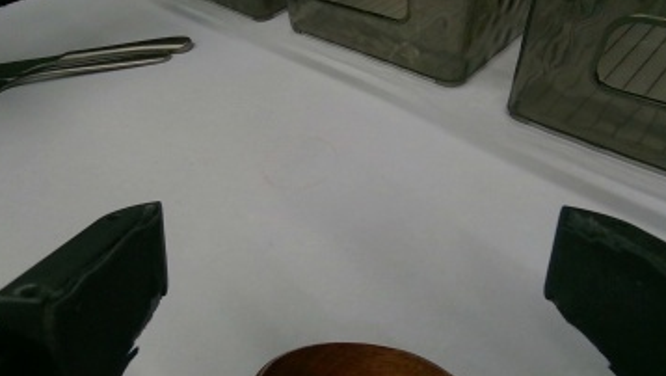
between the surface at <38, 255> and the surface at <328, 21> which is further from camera The surface at <328, 21>.
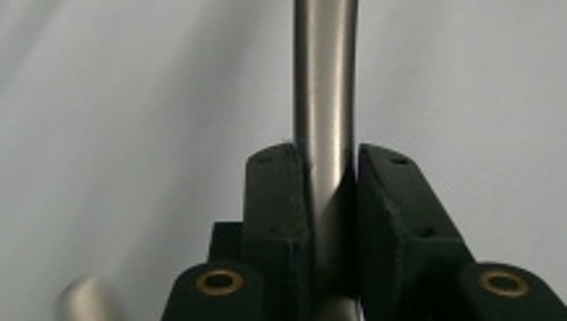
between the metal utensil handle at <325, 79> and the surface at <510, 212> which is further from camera The surface at <510, 212>.
